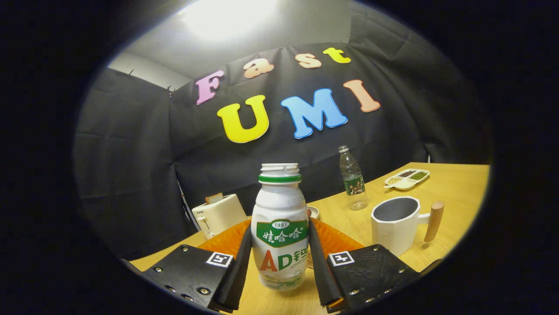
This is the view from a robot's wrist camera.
**What is the distance between the camera and the cup seen at [395, 225] in centimeters?**
13.3 cm

**What is the distance between the camera and the open bottle seen at [280, 227] in centimeters?**
10.2 cm

**What is the distance between the camera and the spot at [377, 203] in centimeters?**
37.0 cm

**What is the distance between the camera and the spot at [171, 114] in centimeters?**
84.8 cm

**What is the distance between the camera and the spot at [233, 133] in centimeters?**
81.6 cm

